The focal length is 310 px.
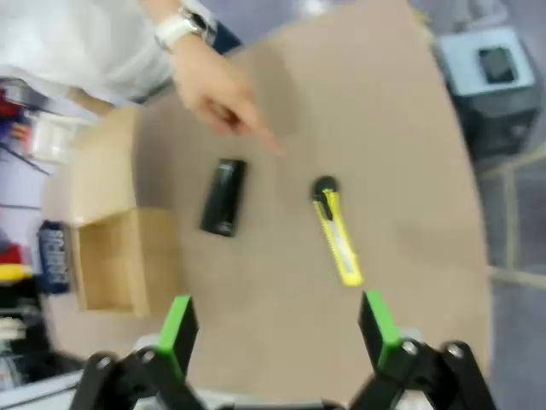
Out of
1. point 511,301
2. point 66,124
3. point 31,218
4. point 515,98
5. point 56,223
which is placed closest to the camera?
point 515,98

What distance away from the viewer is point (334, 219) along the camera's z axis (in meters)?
0.396

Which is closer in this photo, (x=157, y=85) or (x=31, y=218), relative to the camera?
(x=157, y=85)

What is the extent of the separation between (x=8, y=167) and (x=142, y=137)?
17.912ft

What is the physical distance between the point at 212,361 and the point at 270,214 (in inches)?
11.05

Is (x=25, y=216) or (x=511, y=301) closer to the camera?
(x=511, y=301)

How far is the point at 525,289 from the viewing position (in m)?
0.870

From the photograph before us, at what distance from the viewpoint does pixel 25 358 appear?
2132mm

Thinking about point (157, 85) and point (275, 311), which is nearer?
point (275, 311)

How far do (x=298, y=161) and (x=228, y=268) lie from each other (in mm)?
200

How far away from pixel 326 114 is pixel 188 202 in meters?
0.277

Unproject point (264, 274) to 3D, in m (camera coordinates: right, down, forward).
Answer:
(-0.013, 0.093, 0.449)

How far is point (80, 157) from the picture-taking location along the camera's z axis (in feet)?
1.889

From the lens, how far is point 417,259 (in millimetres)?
350

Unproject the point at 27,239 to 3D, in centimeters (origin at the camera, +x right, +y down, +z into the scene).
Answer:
(-306.5, 35.2, 296.9)

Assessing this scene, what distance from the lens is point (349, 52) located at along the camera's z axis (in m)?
0.400

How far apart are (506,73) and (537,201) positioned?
0.571m

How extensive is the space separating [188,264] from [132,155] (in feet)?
0.694

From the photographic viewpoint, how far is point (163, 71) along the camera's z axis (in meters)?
0.659

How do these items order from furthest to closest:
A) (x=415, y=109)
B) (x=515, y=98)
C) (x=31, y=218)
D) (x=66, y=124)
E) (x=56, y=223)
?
(x=31, y=218) → (x=66, y=124) → (x=56, y=223) → (x=515, y=98) → (x=415, y=109)

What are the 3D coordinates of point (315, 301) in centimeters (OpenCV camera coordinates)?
(5.7, 12.3, 41.0)

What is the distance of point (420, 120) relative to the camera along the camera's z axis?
0.353m

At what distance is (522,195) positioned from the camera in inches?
35.46
